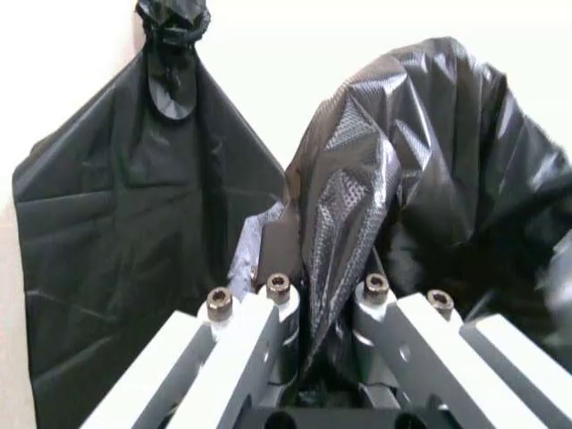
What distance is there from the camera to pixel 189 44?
336mm

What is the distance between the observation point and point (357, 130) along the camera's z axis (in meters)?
0.109

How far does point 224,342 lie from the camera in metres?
0.073

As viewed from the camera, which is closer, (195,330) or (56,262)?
(195,330)

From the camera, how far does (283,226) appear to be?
120mm

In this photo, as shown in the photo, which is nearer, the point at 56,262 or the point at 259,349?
the point at 259,349

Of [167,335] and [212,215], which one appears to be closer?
[167,335]

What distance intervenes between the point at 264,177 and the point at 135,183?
15.0 cm

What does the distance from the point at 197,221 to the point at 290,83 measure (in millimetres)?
229

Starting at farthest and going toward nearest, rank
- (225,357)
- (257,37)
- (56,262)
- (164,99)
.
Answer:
(257,37)
(164,99)
(56,262)
(225,357)

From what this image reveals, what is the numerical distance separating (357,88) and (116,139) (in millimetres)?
275

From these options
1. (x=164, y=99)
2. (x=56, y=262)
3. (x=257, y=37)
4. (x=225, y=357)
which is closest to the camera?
(x=225, y=357)

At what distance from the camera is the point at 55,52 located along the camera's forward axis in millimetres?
291

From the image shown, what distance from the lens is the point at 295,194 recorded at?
0.132 meters

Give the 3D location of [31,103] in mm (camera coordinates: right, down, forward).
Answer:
(-251, -84, 284)

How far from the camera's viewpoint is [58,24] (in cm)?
29.0

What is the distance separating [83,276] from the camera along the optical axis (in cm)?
28.6

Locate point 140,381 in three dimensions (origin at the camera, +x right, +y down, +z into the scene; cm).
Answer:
(-3.3, 2.8, 6.5)

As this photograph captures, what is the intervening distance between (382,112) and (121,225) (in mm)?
291

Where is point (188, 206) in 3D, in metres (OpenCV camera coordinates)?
(-0.120, -0.009, 0.359)

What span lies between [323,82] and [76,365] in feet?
1.503

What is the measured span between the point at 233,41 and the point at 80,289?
11.72 inches

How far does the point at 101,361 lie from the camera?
30.8 centimetres
